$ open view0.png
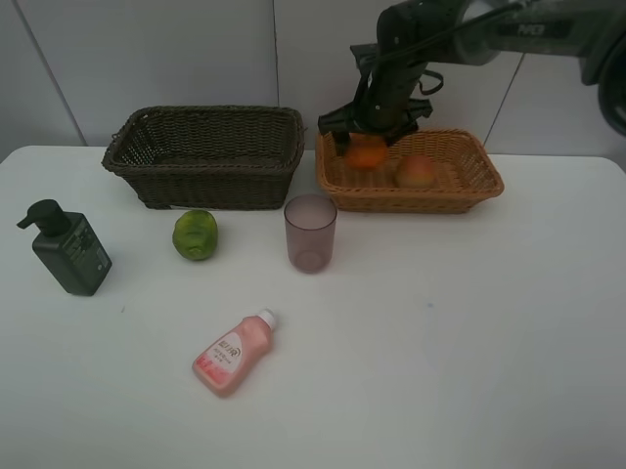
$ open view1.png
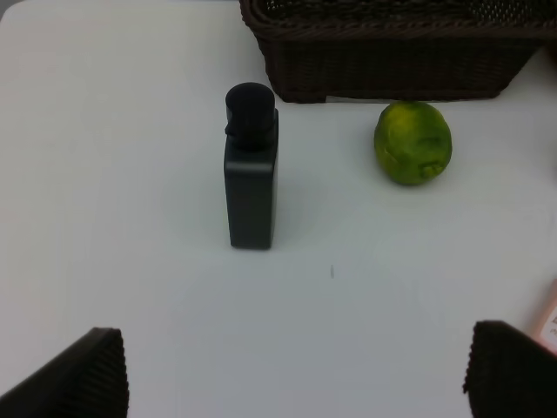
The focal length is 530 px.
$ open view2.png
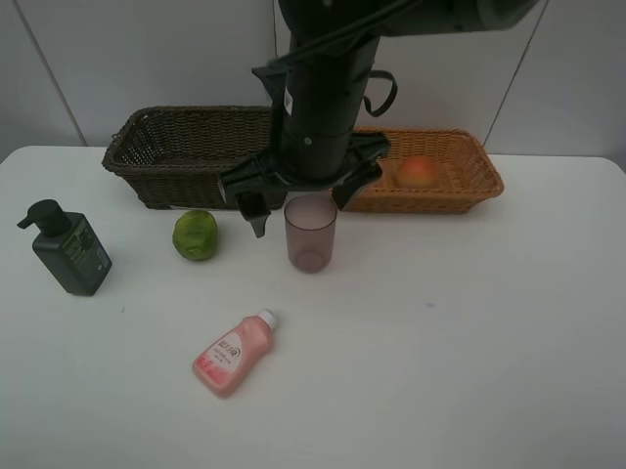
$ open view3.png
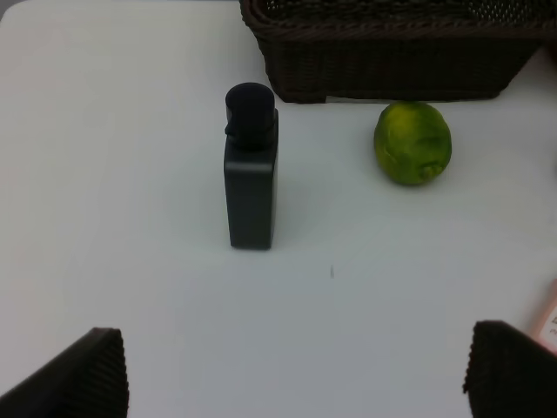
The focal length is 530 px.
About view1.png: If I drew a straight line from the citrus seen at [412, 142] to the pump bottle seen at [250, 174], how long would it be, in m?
0.167
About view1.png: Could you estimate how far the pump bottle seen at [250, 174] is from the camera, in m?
0.348
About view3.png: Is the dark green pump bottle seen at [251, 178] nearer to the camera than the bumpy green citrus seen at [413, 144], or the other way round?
dark green pump bottle
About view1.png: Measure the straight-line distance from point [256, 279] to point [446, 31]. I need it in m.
0.262
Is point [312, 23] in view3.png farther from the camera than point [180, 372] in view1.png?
Yes
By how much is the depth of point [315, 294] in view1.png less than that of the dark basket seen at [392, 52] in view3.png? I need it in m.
0.067
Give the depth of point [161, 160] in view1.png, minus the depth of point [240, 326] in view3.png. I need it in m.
0.097
